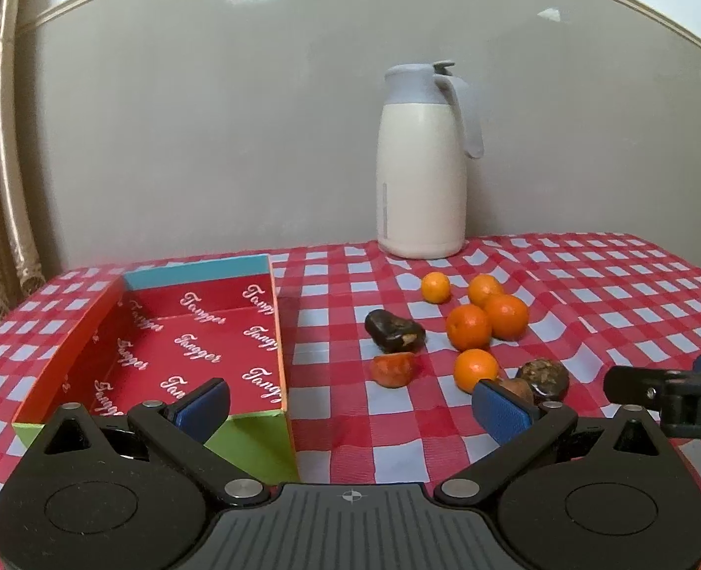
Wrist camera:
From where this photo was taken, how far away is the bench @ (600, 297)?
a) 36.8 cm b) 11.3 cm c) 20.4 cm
a

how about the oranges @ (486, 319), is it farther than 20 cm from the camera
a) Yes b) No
a

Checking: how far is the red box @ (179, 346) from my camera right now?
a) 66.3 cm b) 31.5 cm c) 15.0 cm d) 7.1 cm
b

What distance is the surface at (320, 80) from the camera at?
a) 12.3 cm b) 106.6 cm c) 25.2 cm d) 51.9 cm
d

